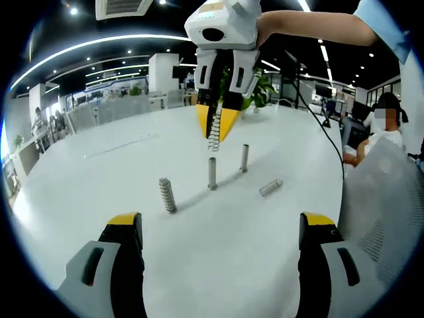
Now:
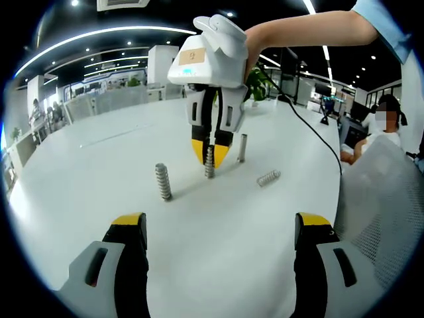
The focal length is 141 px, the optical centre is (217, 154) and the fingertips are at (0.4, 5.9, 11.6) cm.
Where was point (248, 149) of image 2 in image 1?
[250, 159]
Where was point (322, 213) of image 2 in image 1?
[326, 214]
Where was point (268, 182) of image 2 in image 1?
[270, 192]
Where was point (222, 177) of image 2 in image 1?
[225, 188]
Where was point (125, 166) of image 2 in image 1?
[129, 179]
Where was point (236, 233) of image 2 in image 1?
[239, 242]
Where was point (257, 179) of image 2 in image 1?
[260, 189]
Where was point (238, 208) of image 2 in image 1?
[241, 218]
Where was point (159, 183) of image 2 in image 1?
[163, 196]
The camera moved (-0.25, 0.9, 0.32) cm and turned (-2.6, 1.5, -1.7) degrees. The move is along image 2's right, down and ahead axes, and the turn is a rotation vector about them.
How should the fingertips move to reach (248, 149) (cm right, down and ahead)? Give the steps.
In image 1: (250, 159)
Lens distortion: small
With the camera's turn undone = (250, 159) rotated by (2.6, -1.5, 1.7) degrees = (246, 154)
Shift in y = 154 - 149 = 5 px, too small to triangulate
Estimated depth ~ 34.4 cm
Right of the camera ~ 7.8 cm
Down from the camera ~ -1.2 cm
Offset = (right, down, depth) - fingertips = (7.8, -1.2, 34.4) - (0.4, 5.9, 11.6) = (7.4, -7.1, 22.8) cm
Would closing now pinch that exact spot? no
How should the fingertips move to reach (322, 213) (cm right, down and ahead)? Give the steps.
In image 1: (326, 214)
Lens distortion: too large to triangulate
Estimated depth ~ 16.3 cm
Right of the camera ~ 16.9 cm
Down from the camera ~ 9.5 cm
Offset = (right, down, depth) - fingertips = (16.9, 9.5, 16.3) - (0.4, 5.9, 11.6) = (16.5, 3.6, 4.7) cm
Would closing now pinch that exact spot? no
